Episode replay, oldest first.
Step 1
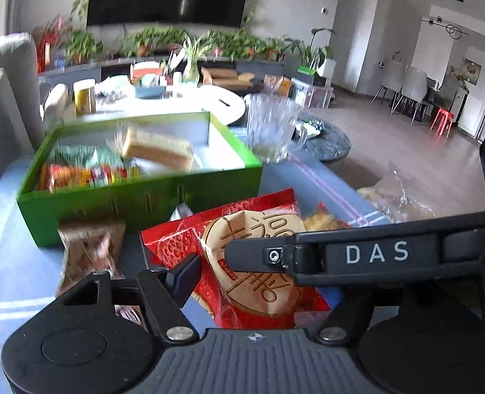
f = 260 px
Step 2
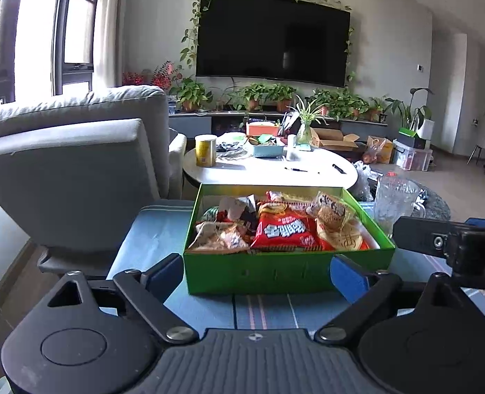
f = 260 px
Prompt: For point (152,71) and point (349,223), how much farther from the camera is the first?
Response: 1.82 metres.

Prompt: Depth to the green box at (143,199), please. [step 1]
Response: 0.25 metres.

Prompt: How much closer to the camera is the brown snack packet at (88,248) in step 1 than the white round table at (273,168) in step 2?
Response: 0.81 metres.

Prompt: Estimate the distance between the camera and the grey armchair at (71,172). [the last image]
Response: 0.49 metres.

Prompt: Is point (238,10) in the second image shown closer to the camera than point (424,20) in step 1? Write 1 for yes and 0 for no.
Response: 1

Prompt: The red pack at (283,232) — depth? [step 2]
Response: 0.33 metres.

